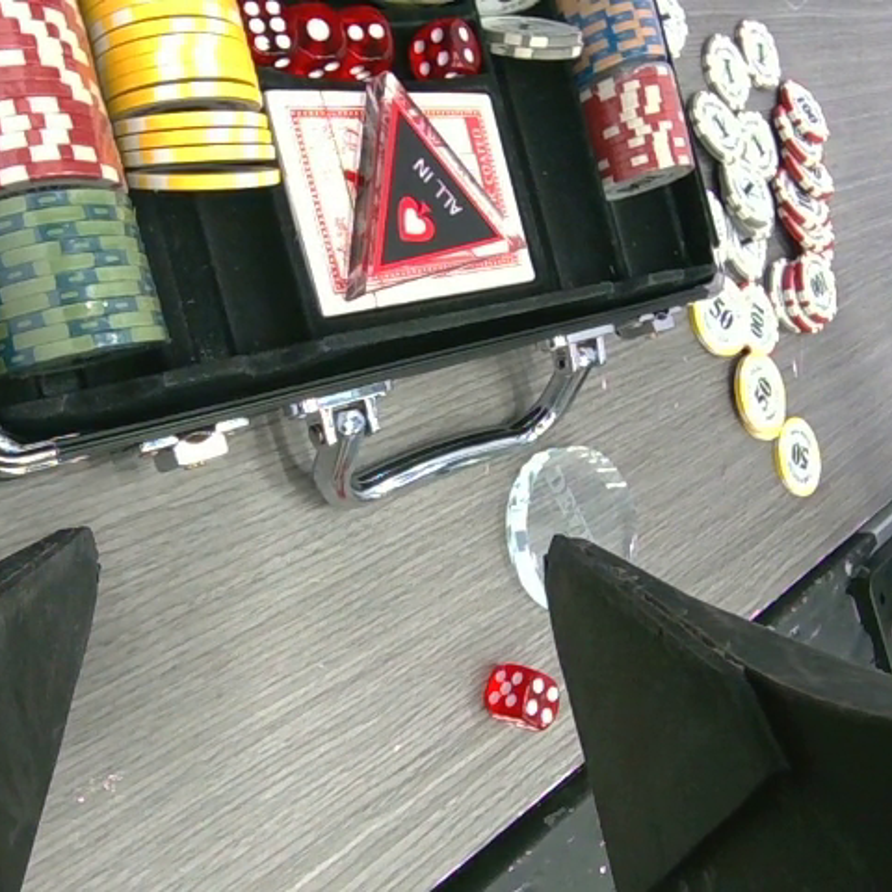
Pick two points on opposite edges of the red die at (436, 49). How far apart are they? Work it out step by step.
Physical size: about 2.4 cm
Edges: (410, 53), (478, 43)
Size in pixels = sqrt((478 - 410)^2 + (53 - 43)^2) = 69 px
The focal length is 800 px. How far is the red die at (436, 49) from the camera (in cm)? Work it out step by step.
Distance = focal length * physical size / size in pixels = 800 * 2.4 / 69 = 27.8 cm
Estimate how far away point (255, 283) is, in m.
0.226
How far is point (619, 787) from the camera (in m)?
0.110
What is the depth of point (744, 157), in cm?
40.7
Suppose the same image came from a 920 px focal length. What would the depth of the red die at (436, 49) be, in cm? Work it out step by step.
Distance = focal length * physical size / size in pixels = 920 * 2.4 / 69 = 32.0 cm
